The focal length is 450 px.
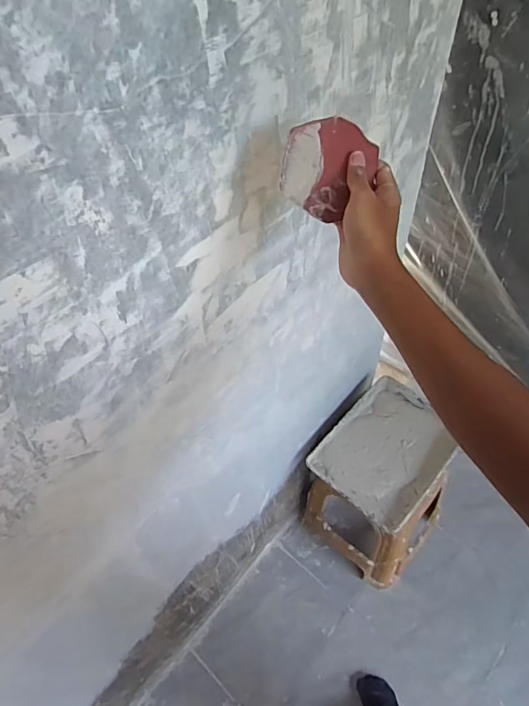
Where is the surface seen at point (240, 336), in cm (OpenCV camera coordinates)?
(-3.5, -2.5, 65.8)

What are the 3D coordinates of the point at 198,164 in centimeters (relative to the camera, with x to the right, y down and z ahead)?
(-6.6, -18.8, 44.4)

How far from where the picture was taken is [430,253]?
1201 mm

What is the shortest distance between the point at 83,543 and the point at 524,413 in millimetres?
566

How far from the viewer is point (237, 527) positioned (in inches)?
43.68

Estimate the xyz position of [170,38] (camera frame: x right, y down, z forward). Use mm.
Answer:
(-76, -253, 358)

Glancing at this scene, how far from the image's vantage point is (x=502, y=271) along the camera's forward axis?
1075mm

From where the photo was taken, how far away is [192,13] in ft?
1.19

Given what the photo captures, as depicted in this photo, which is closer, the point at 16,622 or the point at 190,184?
the point at 190,184

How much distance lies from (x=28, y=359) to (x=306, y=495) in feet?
3.90

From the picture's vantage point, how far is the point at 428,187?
1.04 m

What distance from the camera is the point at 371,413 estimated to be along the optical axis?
1.21 m

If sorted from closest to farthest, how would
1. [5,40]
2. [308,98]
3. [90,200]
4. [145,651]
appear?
[5,40], [90,200], [308,98], [145,651]

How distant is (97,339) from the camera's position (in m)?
0.46

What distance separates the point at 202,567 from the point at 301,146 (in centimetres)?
97.2

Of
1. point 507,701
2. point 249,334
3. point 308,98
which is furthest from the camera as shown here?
point 507,701

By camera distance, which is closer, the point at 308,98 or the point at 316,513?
the point at 308,98

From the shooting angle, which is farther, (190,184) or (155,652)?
(155,652)

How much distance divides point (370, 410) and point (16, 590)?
0.90 meters

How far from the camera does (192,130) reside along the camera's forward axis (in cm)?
41.9

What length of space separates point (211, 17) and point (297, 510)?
1393mm

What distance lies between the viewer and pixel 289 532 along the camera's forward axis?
1501mm

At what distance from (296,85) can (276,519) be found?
116.6cm
